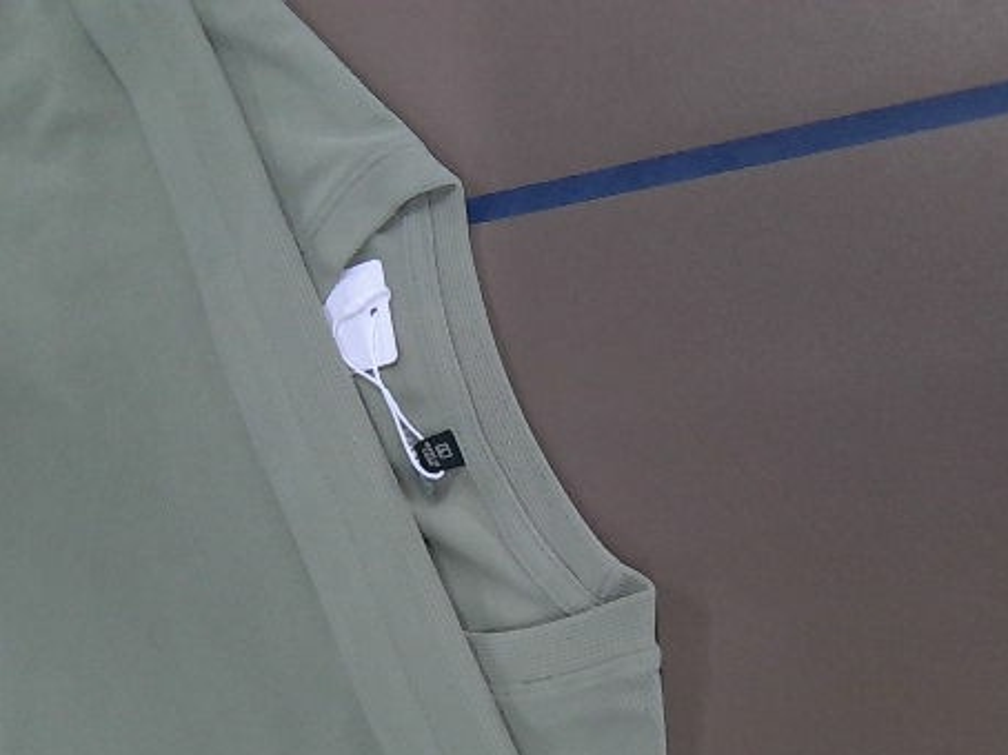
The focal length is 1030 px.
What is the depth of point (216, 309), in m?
0.40
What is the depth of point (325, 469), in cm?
37.8
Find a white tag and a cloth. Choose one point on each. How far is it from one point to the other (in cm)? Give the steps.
White tag: at (358, 305), depth ≈ 37.5 cm
Cloth: at (278, 722), depth ≈ 38.0 cm
Difference across the image ≈ 15.7 cm
Depth difference = 38.0 - 37.5 = 0.5 cm
Total distance = sqrt(difference across the image^2 + depth difference^2) = sqrt(15.7^2 + 0.5^2) = 15.7 cm
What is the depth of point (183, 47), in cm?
40.5
